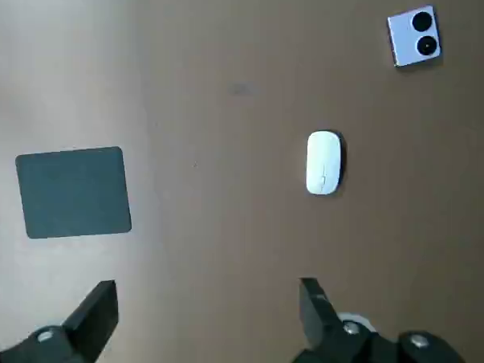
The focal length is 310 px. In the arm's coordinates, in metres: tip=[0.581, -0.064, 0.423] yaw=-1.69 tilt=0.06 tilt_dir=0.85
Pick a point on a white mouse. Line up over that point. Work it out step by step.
White mouse: pixel (324, 143)
Spot straight below the gripper: (234, 182)
Error right in the image ≈ 0.158 m
Error up in the image ≈ 0.070 m
Image right, in the arm's axes = (cos(yaw), sin(yaw)) = (cos(-1.69), sin(-1.69)) = (-0.119, -0.993)
Image up, in the arm's axes = (-sin(yaw), cos(yaw)) = (0.993, -0.119)
Move = error right × image right + error up × image up = 0.158 × (-0.119, -0.993) + 0.070 × (0.993, -0.119) = (0.051, -0.165) m
Target = tip + move = (0.581, -0.064) + (0.051, -0.165) = (0.632, -0.229) m
Distance to move = √(0.051² + (-0.165)²) = 0.173 m
Lined up before moving (within 0.02 m)? 0.173 ≥ 0.02, so no
